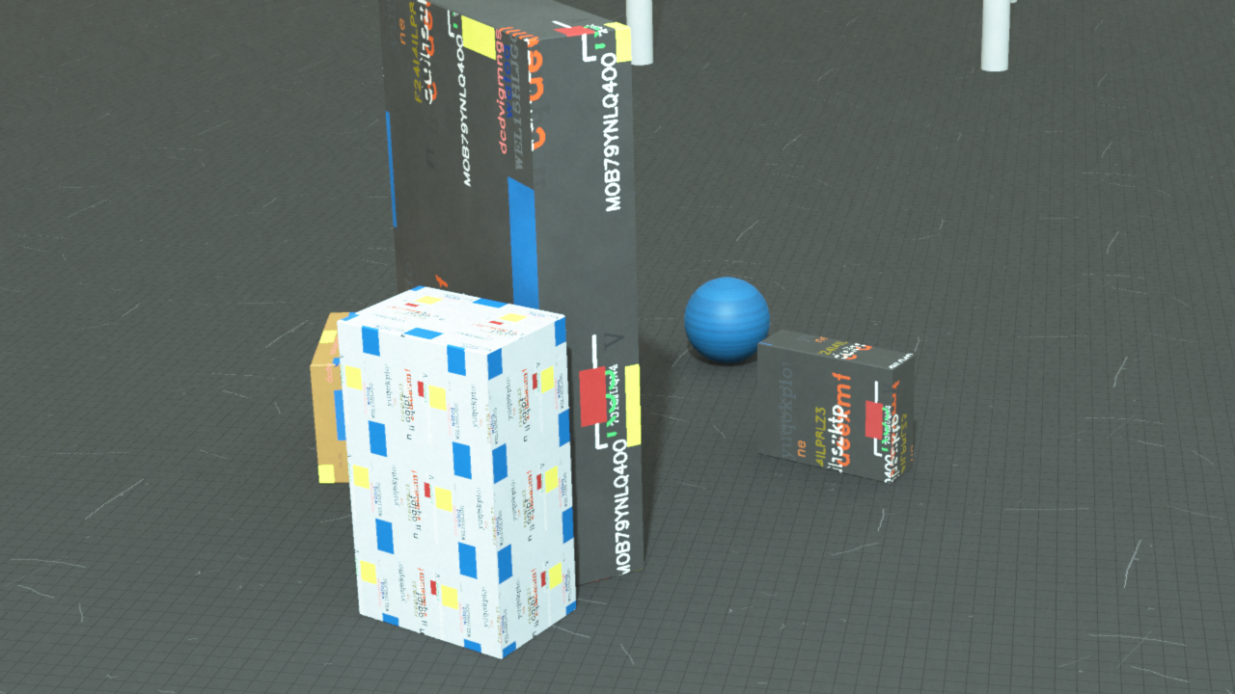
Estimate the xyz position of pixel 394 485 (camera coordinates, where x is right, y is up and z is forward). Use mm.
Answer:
(-108, -67, 999)

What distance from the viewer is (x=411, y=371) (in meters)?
0.969

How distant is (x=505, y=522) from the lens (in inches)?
38.37

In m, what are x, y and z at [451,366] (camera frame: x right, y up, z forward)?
(-0.077, -0.009, 0.953)

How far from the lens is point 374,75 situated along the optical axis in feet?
7.300

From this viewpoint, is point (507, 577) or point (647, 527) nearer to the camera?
point (507, 577)

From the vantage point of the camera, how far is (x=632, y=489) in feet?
3.483

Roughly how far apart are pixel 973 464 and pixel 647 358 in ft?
0.874

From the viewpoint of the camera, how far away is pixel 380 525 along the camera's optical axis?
101.3cm

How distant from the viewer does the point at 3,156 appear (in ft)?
6.356

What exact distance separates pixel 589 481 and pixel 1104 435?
1.174 ft

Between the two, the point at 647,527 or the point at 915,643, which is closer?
the point at 915,643

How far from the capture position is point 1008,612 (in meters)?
1.025

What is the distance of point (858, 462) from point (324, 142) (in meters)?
0.916

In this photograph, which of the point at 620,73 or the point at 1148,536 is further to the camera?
the point at 1148,536

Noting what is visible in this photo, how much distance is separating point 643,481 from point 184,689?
317 mm

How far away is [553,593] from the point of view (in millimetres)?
1020

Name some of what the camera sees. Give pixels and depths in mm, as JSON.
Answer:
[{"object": "box", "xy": [836, 405], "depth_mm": 1179}]
